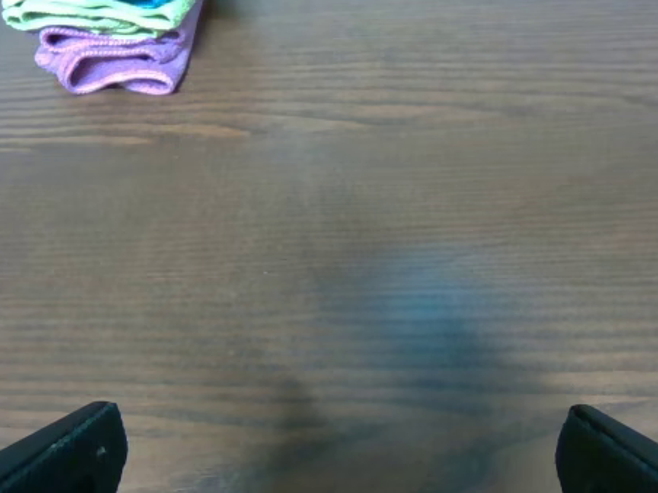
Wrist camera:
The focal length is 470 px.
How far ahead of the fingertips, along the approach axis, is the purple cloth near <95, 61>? Looks like 27.0 centimetres.
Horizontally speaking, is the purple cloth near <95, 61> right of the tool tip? no
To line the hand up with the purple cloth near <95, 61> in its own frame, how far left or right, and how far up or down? Shift 16.3 centimetres to the left and 5.4 centimetres up.
